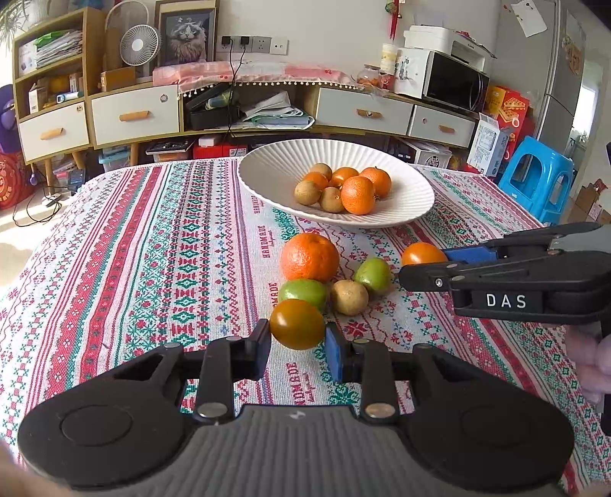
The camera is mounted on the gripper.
So how far is the point at (367, 265) from the point at (153, 301) (inches)?
=> roughly 6.4 in
depth of the point at (367, 265)
Answer in inches.
=> roughly 8.2 in
What is the depth value of the point at (364, 59) (inches)?
=> roughly 44.7 in
Measure the point at (533, 177) to the point at (306, 154), straight line. Answer in inches.
=> roughly 66.8 in
I'd like the distance from the camera to the point at (153, 301). Answer in inches.
=> roughly 7.5 in
Estimate the true distance between the point at (335, 390) and the point at (364, 59). Answer in inches.
=> roughly 59.1 in
Depth reading at the point at (163, 117) (inches)?
=> roughly 35.1 in
Where along the depth axis is the point at (335, 390), counting from the camera (inches)?
=> roughly 6.1 in
